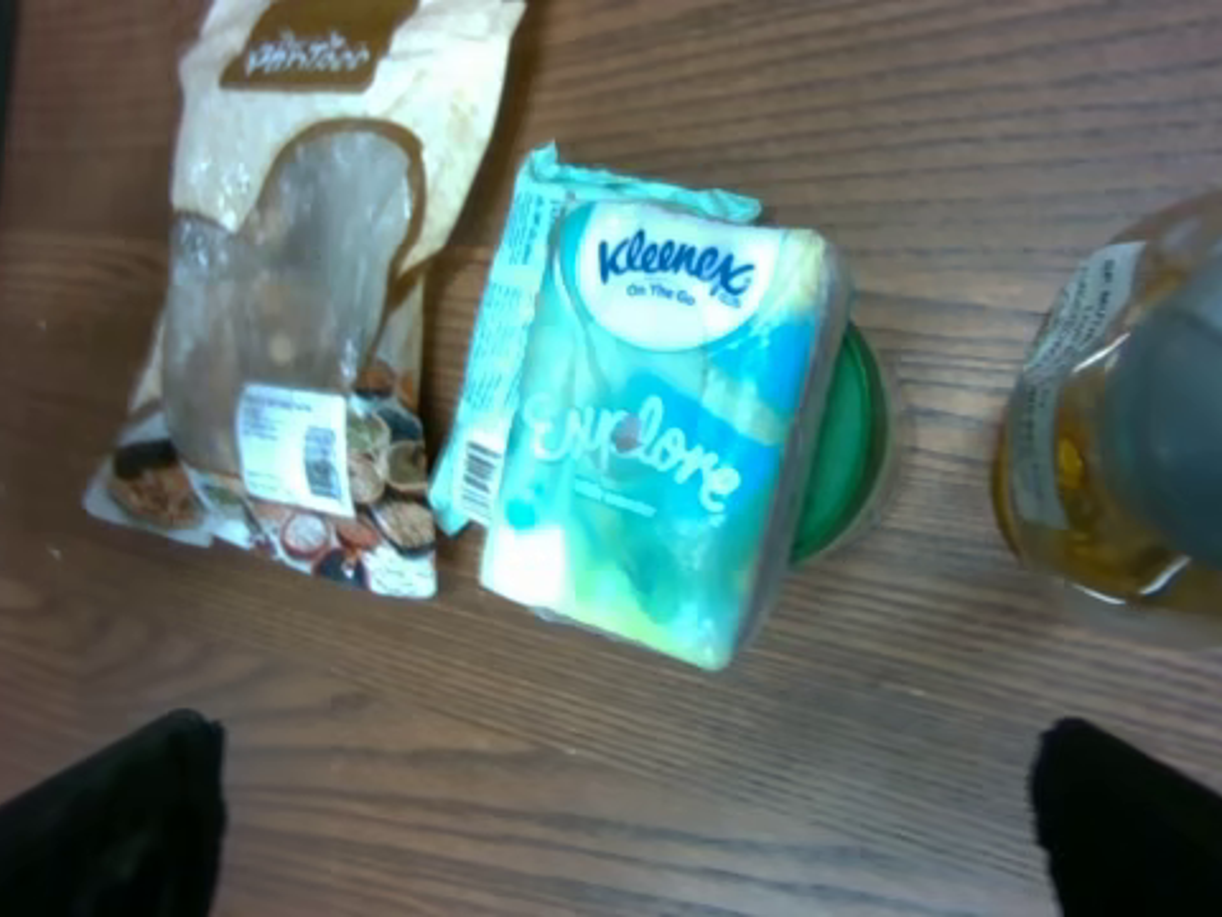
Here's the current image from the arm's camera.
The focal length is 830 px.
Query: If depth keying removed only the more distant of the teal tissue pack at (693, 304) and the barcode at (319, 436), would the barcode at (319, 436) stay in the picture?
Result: no
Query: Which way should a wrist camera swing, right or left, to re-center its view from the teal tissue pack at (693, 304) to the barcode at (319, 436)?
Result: left
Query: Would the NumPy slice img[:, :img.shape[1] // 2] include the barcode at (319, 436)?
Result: yes
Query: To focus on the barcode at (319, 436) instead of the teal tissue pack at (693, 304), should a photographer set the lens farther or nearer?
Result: farther
